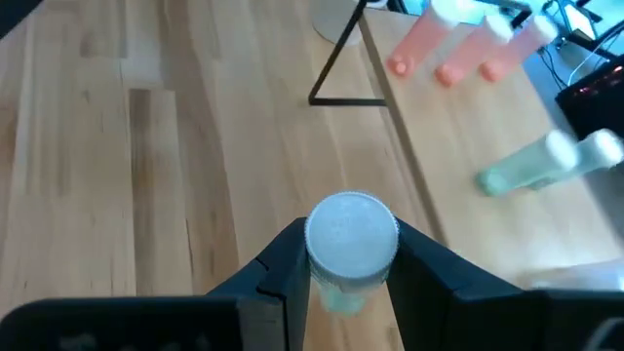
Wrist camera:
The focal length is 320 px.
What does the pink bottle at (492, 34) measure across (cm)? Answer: 2.5 cm.
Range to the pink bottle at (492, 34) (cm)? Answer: 24.4 cm.
